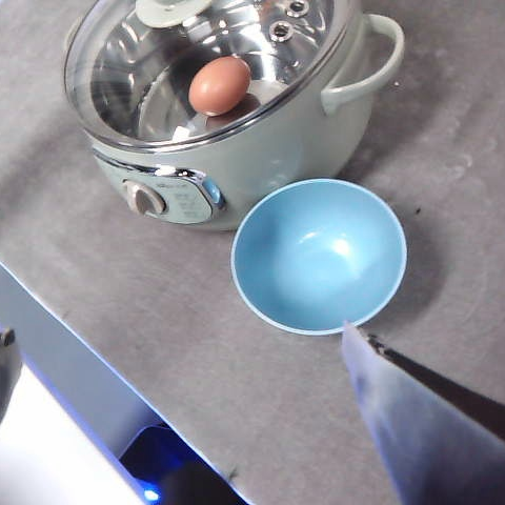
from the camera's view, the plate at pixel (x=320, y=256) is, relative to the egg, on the right.
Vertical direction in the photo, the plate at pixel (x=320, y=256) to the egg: up.
